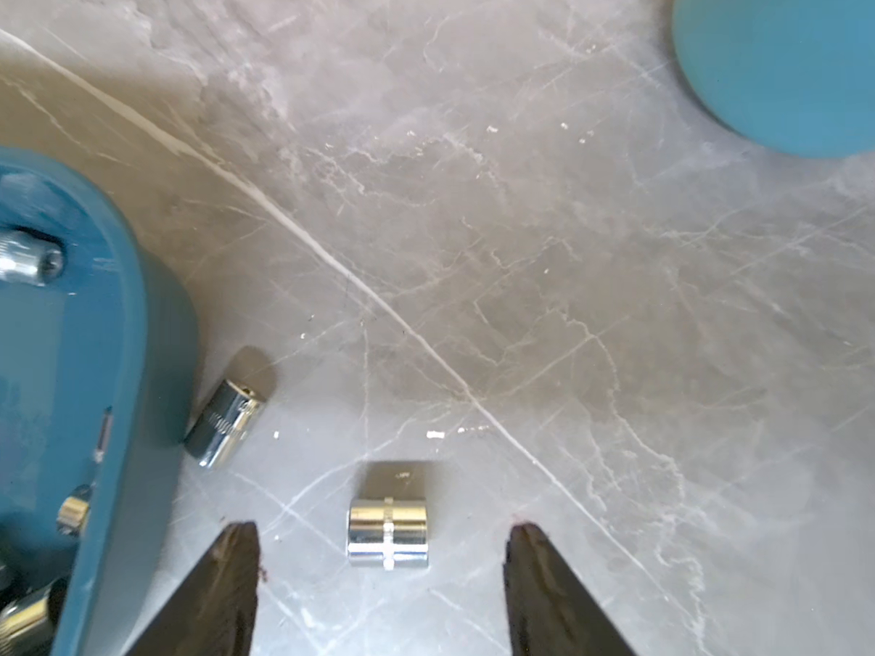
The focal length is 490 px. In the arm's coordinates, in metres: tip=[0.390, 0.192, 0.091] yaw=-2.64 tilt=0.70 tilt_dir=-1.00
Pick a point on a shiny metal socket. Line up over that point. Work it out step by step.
Shiny metal socket: pixel (389, 527)
Going straight down, the gripper lands at: (382, 481)
Gap right in the picture ~ 0.003 m
Gap up in the picture ~ -0.011 m
Picture right, in the arm's axes = (cos(yaw), sin(yaw)) = (cos(-2.64), sin(-2.64)) = (-0.877, -0.481)
Picture up, in the arm's axes = (-sin(yaw), cos(yaw)) = (0.481, -0.877)
Move = gap right * picture right + gap up * picture up = 0.003 * (-0.877, -0.481) + (-0.011) * (0.481, -0.877) = (-0.008, 0.008) m
New position = tip + move = (0.390, 0.192) + (-0.008, 0.008) = (0.382, 0.200) m
Length of the move = sqrt((-0.008)**2 + 0.008**2) = 0.011 m
Lined up before moving (within 0.02 m)? 0.011 < 0.02, so yes
